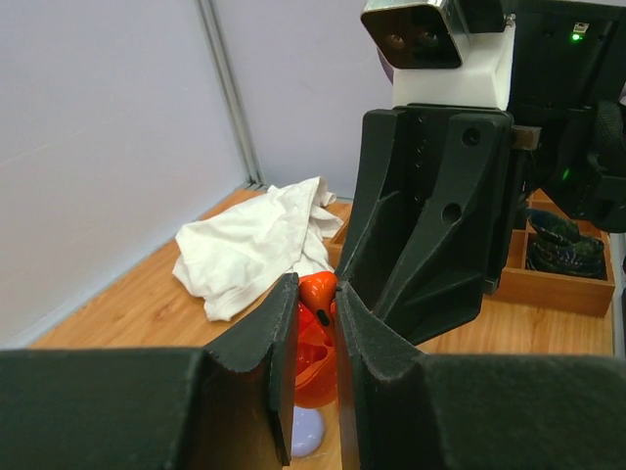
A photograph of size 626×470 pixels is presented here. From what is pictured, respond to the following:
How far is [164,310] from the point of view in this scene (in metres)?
0.574

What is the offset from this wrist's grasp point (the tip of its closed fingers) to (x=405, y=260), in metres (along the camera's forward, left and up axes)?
(0.018, -0.038, 0.009)

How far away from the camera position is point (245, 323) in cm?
9.5

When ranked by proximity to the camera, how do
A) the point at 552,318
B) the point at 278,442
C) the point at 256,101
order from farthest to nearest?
the point at 256,101 > the point at 552,318 > the point at 278,442

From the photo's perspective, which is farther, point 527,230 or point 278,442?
point 527,230

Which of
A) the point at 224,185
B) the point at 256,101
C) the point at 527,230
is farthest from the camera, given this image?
the point at 224,185

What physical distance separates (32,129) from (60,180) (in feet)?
0.263

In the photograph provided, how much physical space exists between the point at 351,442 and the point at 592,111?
0.242 m

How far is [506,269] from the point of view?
1.479 feet

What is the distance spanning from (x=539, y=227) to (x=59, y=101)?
0.694m

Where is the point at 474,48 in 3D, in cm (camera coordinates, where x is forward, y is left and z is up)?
(17.0, -7.0, 8.6)

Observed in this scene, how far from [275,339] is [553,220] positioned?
480 mm

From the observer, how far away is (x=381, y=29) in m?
0.173

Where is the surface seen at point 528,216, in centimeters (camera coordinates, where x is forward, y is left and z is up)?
(49.2, -27.2, 2.8)

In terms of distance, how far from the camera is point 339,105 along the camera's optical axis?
0.744 metres

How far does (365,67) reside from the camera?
0.676 meters

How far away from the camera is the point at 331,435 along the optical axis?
0.373 meters

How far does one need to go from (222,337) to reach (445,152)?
126 millimetres

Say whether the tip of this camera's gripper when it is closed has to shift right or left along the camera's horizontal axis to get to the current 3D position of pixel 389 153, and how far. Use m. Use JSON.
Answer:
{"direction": "right", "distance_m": 0.035}

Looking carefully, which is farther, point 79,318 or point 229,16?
point 229,16

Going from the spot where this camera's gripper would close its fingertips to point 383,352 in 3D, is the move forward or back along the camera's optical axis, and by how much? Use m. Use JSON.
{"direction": "back", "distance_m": 0.073}

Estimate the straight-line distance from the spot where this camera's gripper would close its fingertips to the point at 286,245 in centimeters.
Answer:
46.4

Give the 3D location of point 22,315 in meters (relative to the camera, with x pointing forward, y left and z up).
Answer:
(0.573, 0.449, -0.117)

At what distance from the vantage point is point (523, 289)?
1.490 ft

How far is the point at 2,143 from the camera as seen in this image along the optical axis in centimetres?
51.7

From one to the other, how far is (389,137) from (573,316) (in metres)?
0.390

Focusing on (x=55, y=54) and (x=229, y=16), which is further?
(x=229, y=16)
